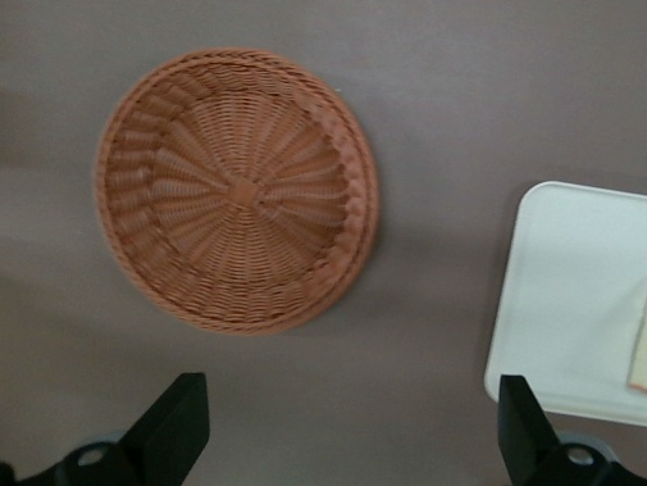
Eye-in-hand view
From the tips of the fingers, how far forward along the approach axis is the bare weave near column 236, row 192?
385 mm
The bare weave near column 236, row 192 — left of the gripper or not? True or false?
True
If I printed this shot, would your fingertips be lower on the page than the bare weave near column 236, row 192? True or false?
True
